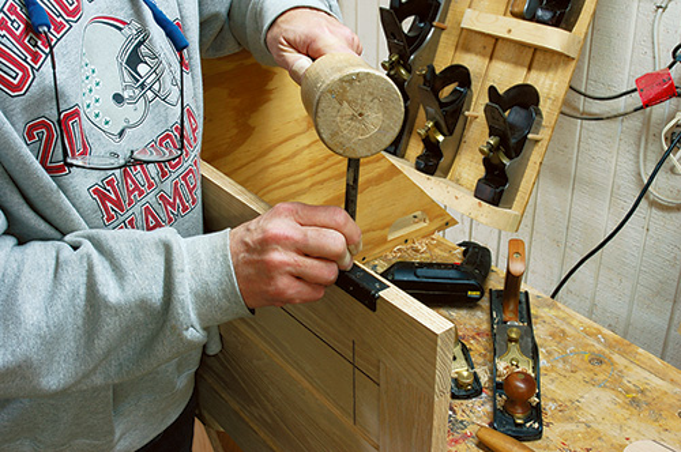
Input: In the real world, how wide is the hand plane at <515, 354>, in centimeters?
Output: 5.7 cm
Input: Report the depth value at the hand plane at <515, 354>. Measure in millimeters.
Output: 1233 mm
